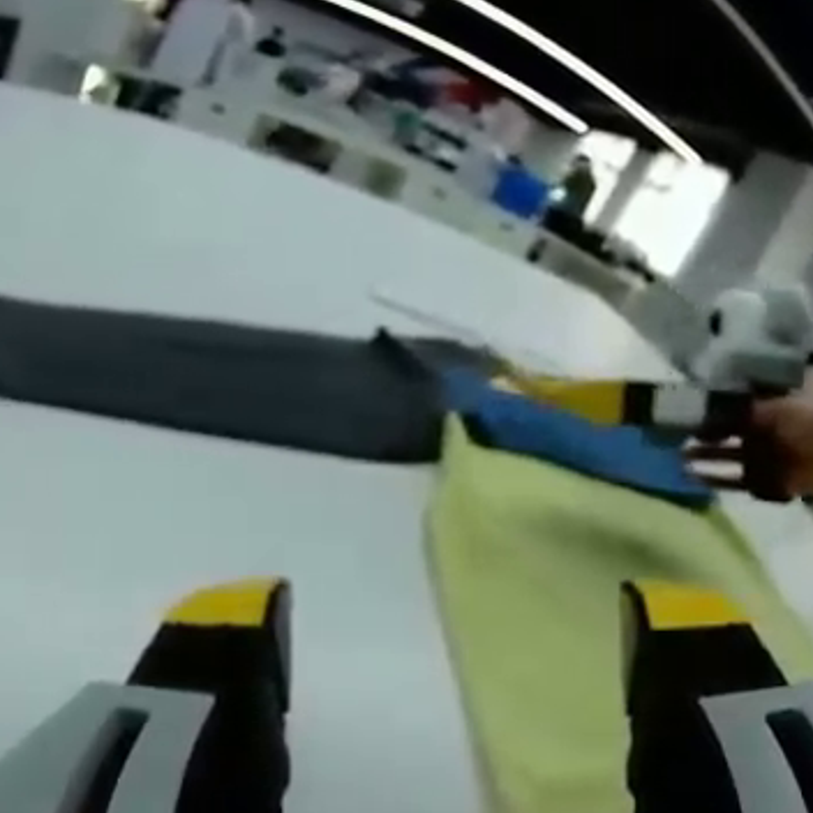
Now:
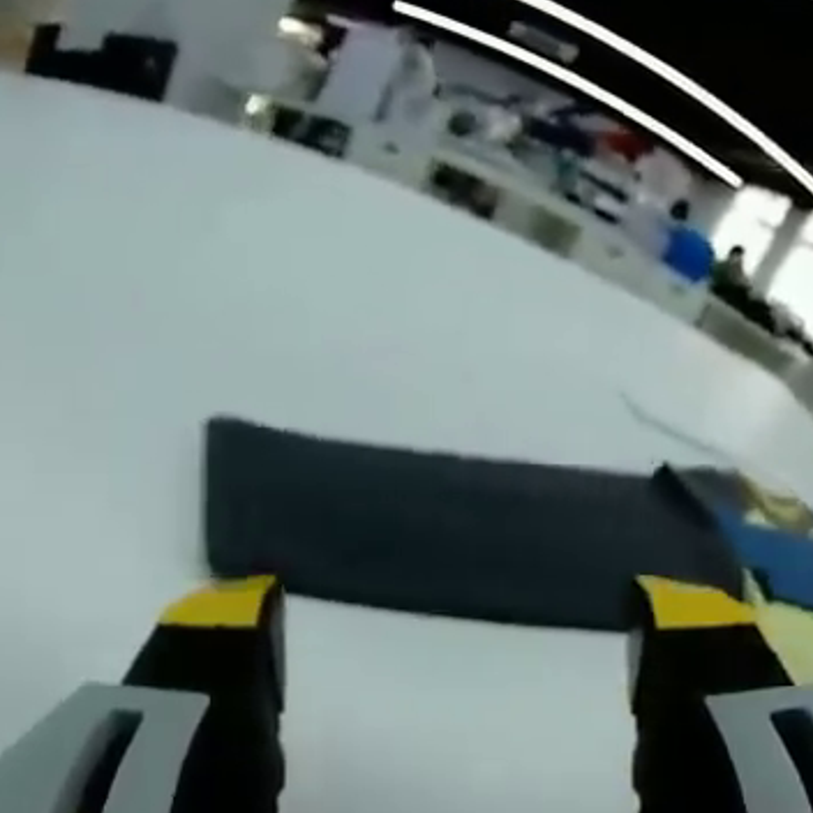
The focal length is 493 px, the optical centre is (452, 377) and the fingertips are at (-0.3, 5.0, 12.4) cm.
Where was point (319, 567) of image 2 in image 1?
[34, 384]
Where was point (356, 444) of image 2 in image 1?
[102, 311]
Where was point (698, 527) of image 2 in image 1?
[407, 378]
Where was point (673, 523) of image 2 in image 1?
[384, 374]
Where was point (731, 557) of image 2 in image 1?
[438, 402]
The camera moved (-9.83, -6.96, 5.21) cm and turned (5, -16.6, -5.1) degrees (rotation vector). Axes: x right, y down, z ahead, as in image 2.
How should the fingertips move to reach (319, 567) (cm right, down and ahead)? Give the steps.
Match in image 1: (34, 384)
Lens distortion: too large to triangulate
Estimated depth ≈ 17.8 cm
Right of the camera ≈ -5.2 cm
Down from the camera ≈ 7.4 cm
Offset = (right, down, depth) - fingertips = (-5.2, 7.4, 17.8) - (-0.3, 5.0, 12.4) = (-4.9, 2.4, 5.4) cm
Would closing now pinch that exact spot? no
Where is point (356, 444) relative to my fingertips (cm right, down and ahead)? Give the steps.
Match in image 1: (102, 311)
Lens distortion: too large to triangulate
Estimated depth ≈ 25.0 cm
Right of the camera ≈ -5.0 cm
Down from the camera ≈ 3.5 cm
Offset = (right, down, depth) - fingertips = (-5.0, 3.5, 25.0) - (-0.3, 5.0, 12.4) = (-4.7, -1.5, 12.6) cm
Would closing now pinch that exact spot? no
